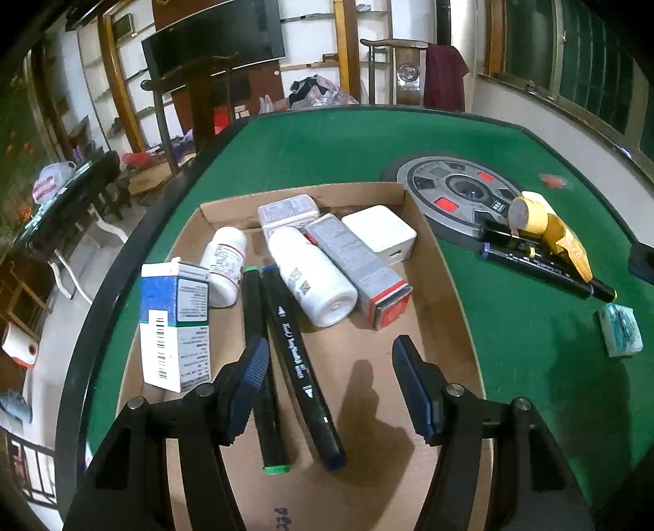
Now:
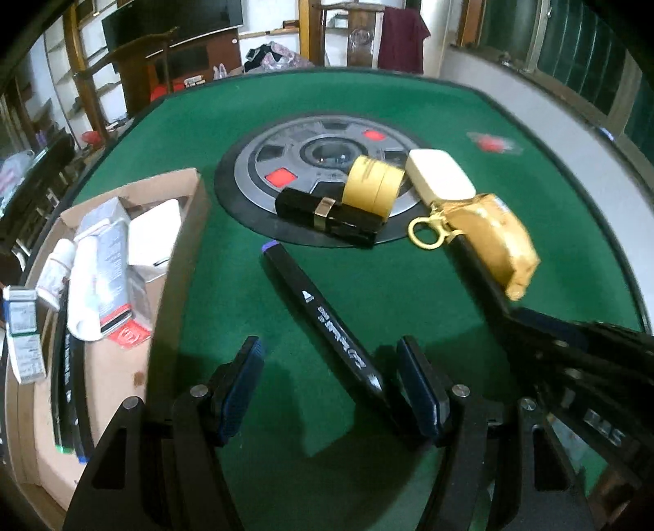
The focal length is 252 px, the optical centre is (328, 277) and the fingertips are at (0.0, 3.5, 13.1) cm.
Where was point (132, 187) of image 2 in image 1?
[321, 188]
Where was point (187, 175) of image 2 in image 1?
[386, 187]
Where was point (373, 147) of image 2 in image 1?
[491, 186]
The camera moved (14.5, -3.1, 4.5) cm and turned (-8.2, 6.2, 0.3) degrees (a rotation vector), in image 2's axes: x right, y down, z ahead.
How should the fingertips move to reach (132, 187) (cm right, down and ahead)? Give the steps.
Same point in image 1: (321, 188)
Lens distortion: too large to triangulate
Depth by eye ≈ 15.5 cm
Right of the camera ≈ -16.6 cm
Down from the camera ≈ -7.6 cm
Offset = (right, down, depth) - fingertips = (-16.6, -7.6, 15.5) - (0.0, 3.5, 13.1) = (-16.6, -11.1, 2.4) cm
Between the fingers? no
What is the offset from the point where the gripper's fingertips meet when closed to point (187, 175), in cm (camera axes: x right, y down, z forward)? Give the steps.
Same point in image 1: (386, 187)
Lens distortion: too large to triangulate
Depth by eye ≈ 15.5 cm
Right of the camera ≈ -10.5 cm
Down from the camera ≈ -7.6 cm
Offset = (right, down, depth) - fingertips = (-10.5, -7.6, 15.5) - (0.0, 3.5, 13.1) = (-10.5, -11.1, 2.4) cm
Between the fingers? no
